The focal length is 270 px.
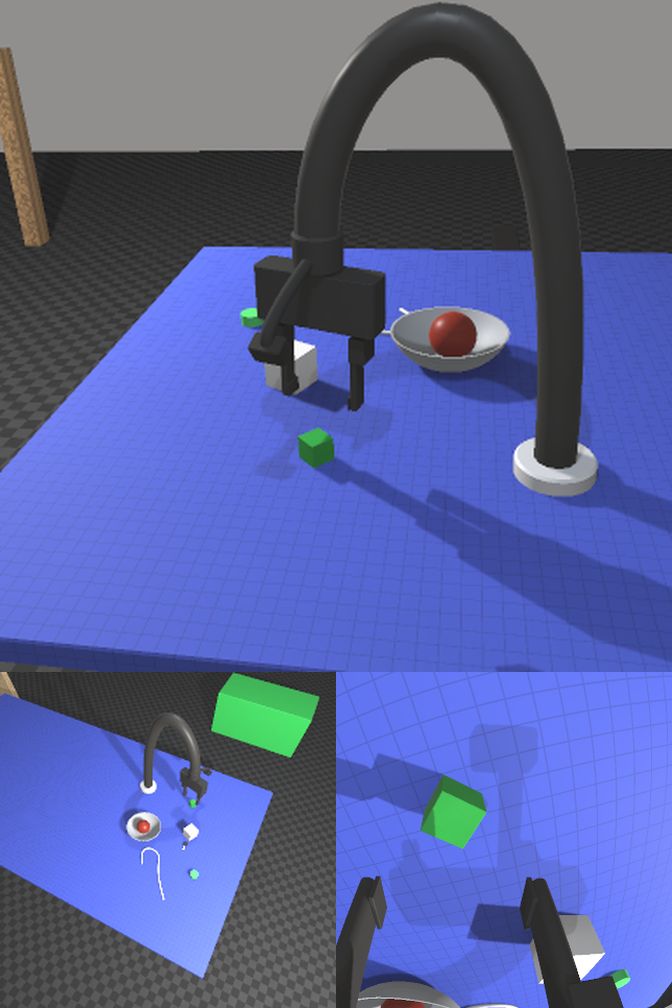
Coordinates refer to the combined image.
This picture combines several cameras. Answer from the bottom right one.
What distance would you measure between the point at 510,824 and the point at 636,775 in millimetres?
110

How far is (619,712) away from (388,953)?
32.1 centimetres

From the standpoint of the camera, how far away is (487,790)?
183 mm

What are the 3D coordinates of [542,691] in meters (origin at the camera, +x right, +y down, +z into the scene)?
(0.028, -0.093, 0.152)

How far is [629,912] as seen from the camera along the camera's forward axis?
0.294 m

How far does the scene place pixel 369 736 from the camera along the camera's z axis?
146mm

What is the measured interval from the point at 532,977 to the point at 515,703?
1.081 ft

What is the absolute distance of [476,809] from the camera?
156 mm

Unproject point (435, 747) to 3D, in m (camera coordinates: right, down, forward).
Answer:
(-0.042, -0.059, 0.160)

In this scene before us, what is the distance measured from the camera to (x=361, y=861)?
0.195 meters

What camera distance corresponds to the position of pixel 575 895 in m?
0.257

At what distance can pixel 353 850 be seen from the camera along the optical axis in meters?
0.188

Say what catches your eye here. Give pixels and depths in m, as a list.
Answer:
- cube (453, 812): 0.154 m
- bowl (412, 991): 0.262 m
- cap (621, 978): 0.371 m

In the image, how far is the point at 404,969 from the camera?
0.288 meters
